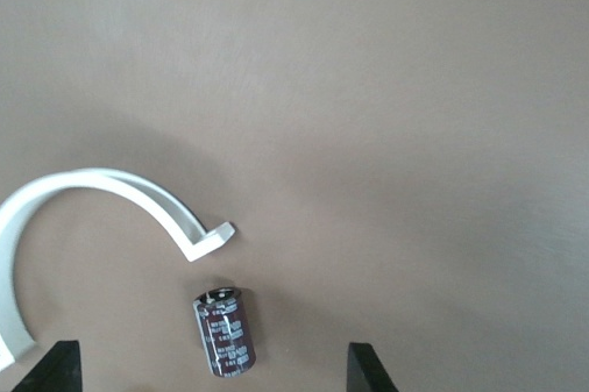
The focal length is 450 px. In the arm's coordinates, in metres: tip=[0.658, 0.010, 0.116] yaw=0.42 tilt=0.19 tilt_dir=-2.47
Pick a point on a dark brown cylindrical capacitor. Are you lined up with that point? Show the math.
Dark brown cylindrical capacitor: pixel (219, 308)
Where the gripper would land: (260, 270)
Error right in the picture ≈ -0.021 m
Error up in the picture ≈ -0.017 m
Picture right, in the arm's axes = (cos(yaw), sin(yaw)) = (cos(0.42), sin(0.42)) = (0.913, 0.408)
Picture up, in the arm's axes = (-sin(yaw), cos(yaw)) = (-0.408, 0.913)
Move = error right × picture right + error up × picture up = -0.021 × (0.913, 0.408) + (-0.017) × (-0.408, 0.913) = (-0.012, -0.024) m
Goal = tip + move = (0.658, 0.010) + (-0.012, -0.024) = (0.646, -0.014) m
Distance to move = √((-0.012)² + (-0.024)²) = 0.027 m
Lined up (within 0.02 m)? 0.027 ≥ 0.02, so no
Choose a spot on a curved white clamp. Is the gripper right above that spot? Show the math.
Curved white clamp: pixel (12, 340)
Where the gripper would land: (260, 270)
Error right in the picture ≈ -0.170 m
Error up in the picture ≈ -0.052 m
Picture right, in the arm's axes = (cos(yaw), sin(yaw)) = (cos(0.42), sin(0.42)) = (0.913, 0.408)
Picture up, in the arm's axes = (-sin(yaw), cos(yaw)) = (-0.408, 0.913)
Move = error right × picture right + error up × picture up = -0.170 × (0.913, 0.408) + (-0.052) × (-0.408, 0.913) = (-0.134, -0.117) m
Goal = tip + move = (0.658, 0.010) + (-0.134, -0.117) = (0.524, -0.107) m
Distance to move = √((-0.134)² + (-0.117)²) = 0.178 m
Lined up (within 0.02 m)? 0.178 ≥ 0.02, so no
